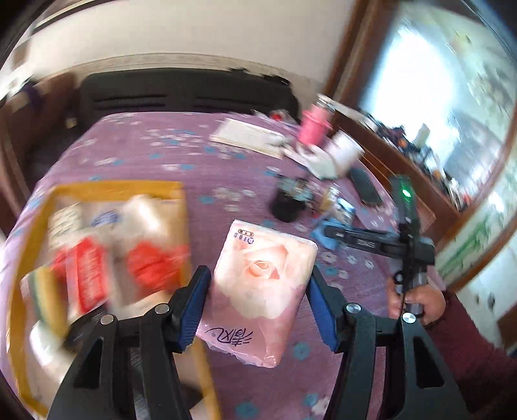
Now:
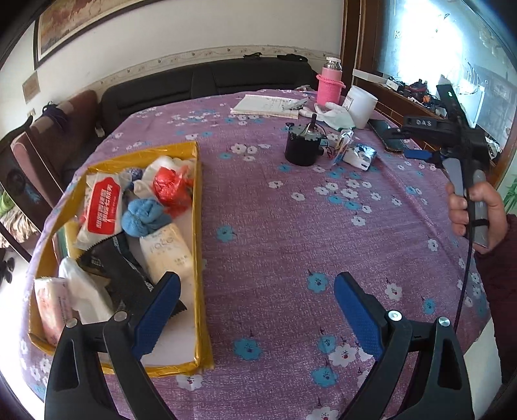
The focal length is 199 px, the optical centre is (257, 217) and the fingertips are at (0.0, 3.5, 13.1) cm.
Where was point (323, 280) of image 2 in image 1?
[305, 348]
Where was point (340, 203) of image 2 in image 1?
[320, 269]
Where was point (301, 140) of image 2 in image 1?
[291, 200]
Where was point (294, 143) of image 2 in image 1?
[283, 201]
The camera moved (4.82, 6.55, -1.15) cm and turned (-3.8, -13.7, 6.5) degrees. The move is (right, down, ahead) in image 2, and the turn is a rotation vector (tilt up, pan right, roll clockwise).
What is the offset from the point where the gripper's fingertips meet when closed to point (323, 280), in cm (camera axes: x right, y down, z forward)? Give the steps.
Match in image 1: (305, 348)
Lens distortion: too large to triangulate
Depth ≈ 18.9 cm
Right of the camera ≈ 6.7 cm
Down from the camera ≈ 6.4 cm
From the fingertips = (right, down, depth) - fingertips = (6.7, 6.4, 18.9) - (0.0, 3.5, 13.1) = (6.7, 2.9, 5.8) cm
Between the fingers? no
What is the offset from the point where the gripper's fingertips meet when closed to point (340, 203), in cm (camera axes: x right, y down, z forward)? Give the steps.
Match in image 1: (320, 269)
Lens distortion: too large to triangulate
Depth ≈ 26.7 cm
Right of the camera ≈ 11.8 cm
Down from the camera ≈ -1.9 cm
From the fingertips = (right, down, depth) - fingertips = (11.8, -1.9, 26.7) - (0.0, 3.5, 13.1) = (11.8, -5.4, 13.6) cm
Between the fingers? no
